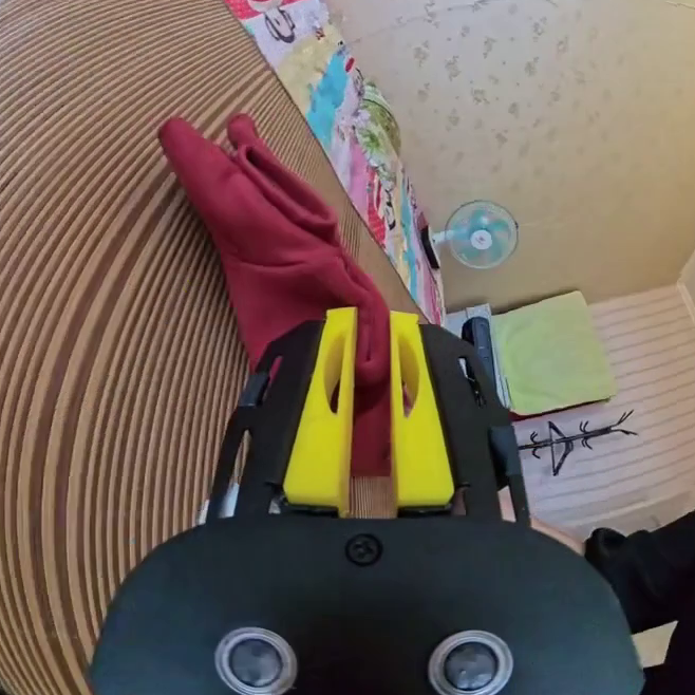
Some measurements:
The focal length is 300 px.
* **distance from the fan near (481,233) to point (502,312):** 145cm
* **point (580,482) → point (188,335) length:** 284cm
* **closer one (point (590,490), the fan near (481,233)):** The fan near (481,233)
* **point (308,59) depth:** 50cm
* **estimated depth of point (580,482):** 184cm
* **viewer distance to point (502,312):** 249cm
